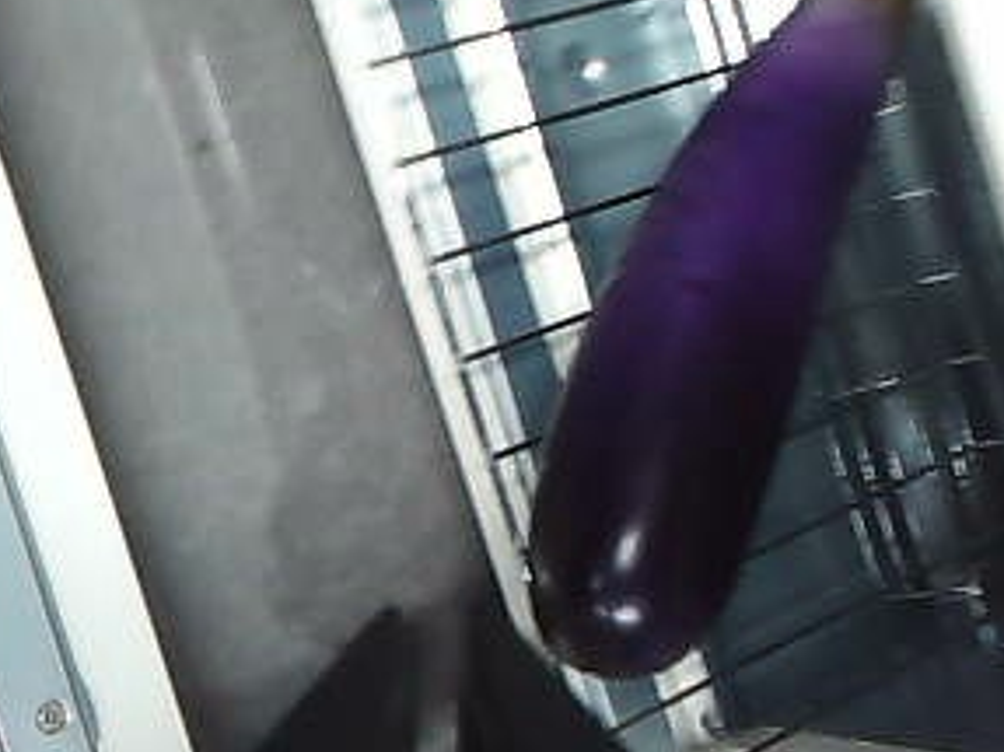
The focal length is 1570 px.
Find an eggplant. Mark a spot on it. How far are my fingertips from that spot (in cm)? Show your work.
Where the fingertips would meet: pixel (442, 654), depth ≈ 12.3 cm
Eggplant: pixel (718, 365), depth ≈ 33.3 cm
Forward = object depth − fingertip depth = 33.3 − 12.3 = 21.0 cm
Right of the fingertips ≈ 6.0 cm
Down from the fingertips ≈ -1.1 cm
Straight-line distance = √(forward² + right² + down²) = √(21.0² + 6.0² + (-1.1)²) = 21.9 cm
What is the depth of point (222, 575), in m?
0.399
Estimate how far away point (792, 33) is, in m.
0.385
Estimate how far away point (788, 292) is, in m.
0.344
